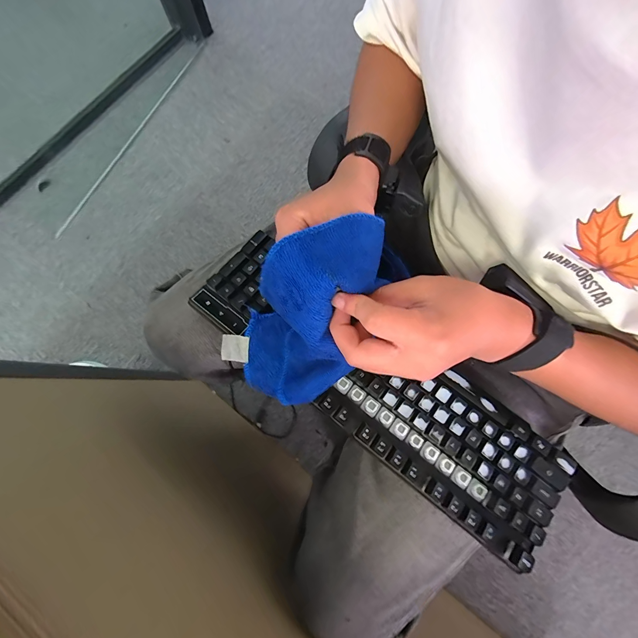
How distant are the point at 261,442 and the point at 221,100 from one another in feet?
3.913

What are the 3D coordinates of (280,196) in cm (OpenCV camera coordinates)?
(-13.3, -42.2, 107.2)

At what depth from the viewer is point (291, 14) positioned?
1.241m

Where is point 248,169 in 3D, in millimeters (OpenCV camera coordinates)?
(-247, -519, 1085)

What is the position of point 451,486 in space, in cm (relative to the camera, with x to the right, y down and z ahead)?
(13.3, 16.9, 31.4)

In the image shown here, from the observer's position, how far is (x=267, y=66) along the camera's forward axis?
1.194 m

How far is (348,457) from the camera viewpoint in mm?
396

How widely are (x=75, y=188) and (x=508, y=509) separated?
1.437m

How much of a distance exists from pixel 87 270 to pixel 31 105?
2.583 feet

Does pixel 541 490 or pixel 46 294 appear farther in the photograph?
pixel 46 294

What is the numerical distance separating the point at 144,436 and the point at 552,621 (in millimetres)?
1101

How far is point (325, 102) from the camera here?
1.082 metres

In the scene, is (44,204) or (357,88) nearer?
(357,88)

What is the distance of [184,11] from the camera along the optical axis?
1109 mm

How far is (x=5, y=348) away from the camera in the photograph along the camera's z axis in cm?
105.9

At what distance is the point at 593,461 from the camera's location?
2.880 feet

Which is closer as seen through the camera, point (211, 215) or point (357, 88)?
point (357, 88)

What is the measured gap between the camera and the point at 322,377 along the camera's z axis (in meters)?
0.279

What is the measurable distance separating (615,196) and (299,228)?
0.205 m

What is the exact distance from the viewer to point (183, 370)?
0.404 meters

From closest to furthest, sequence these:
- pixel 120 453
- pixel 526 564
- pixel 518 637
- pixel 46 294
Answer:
pixel 526 564, pixel 120 453, pixel 518 637, pixel 46 294

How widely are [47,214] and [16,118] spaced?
1.600ft

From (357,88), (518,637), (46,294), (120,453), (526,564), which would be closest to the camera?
(526,564)
